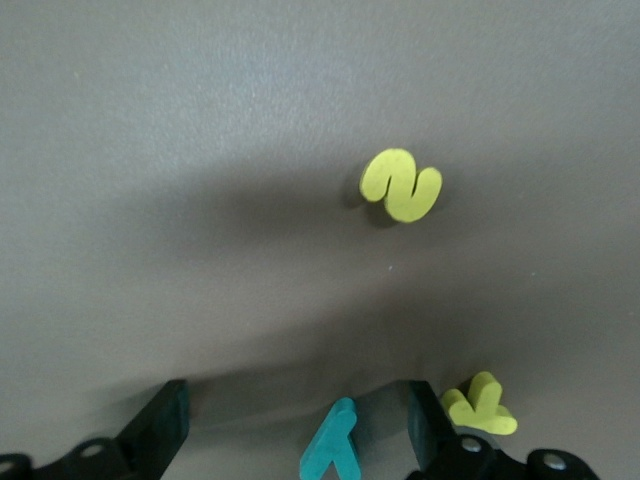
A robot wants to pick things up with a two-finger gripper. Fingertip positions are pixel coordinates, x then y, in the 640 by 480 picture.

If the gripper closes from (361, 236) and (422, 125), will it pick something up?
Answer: Yes

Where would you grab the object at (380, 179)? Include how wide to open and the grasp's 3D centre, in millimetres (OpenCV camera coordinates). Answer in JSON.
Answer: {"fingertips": [[365, 240], [429, 127]], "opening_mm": 42, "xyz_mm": [24, -20, 128]}

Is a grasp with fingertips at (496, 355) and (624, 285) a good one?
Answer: No

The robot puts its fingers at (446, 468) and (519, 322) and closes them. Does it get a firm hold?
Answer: Yes

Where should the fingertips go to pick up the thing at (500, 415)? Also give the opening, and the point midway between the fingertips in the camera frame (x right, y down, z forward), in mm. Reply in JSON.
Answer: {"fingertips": [[418, 428], [535, 382]], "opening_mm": 48, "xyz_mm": [59, 61, 146]}

